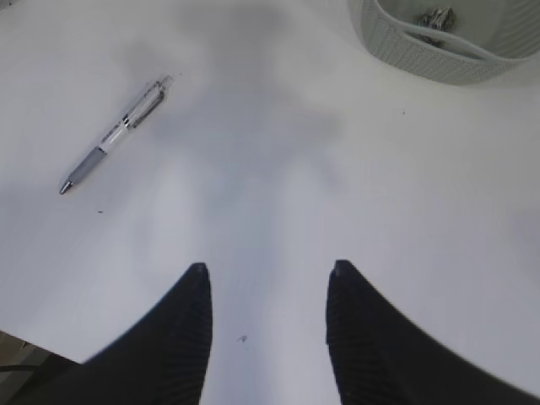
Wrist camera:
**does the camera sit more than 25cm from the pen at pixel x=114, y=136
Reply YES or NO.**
YES.

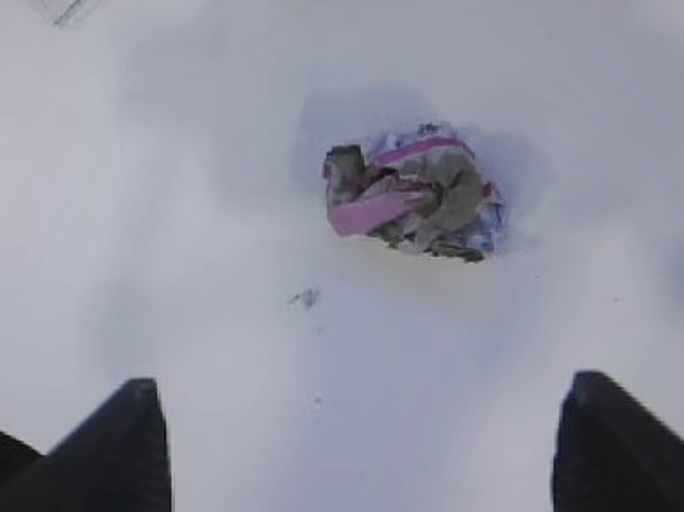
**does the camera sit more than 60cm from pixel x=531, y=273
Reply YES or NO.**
NO.

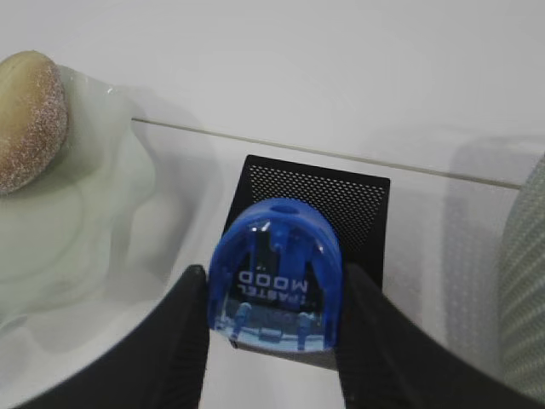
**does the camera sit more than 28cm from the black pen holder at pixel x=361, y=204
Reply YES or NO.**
NO.

